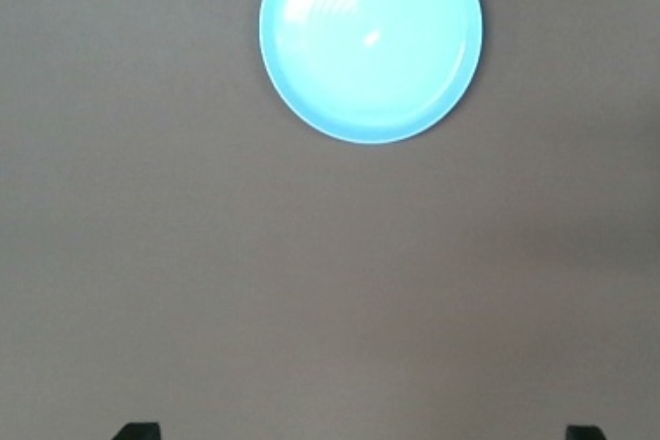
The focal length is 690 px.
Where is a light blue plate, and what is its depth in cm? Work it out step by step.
Pixel: (371, 18)
Opposite edges: (260, 28), (480, 28)
Size in the image = 480 - 260 = 220 px
True size ≈ 18.4 cm
Distance from the camera = focal length * true size / size in the image = 690 * 18.4 / 220 = 57.7 cm
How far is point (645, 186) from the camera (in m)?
0.601
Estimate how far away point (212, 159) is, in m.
0.613
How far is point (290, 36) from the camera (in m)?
0.577
